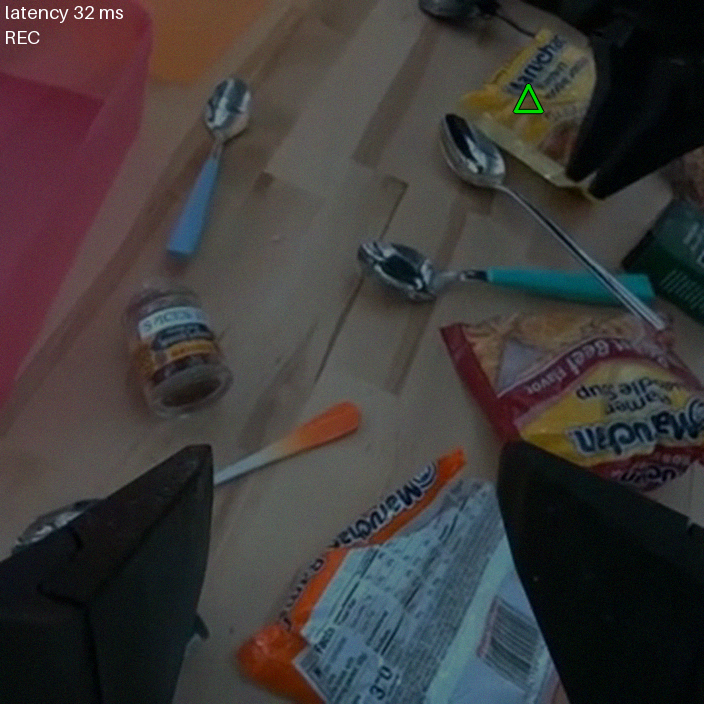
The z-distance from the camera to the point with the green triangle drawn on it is 44 cm.
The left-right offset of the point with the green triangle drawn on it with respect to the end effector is 15 cm to the right.
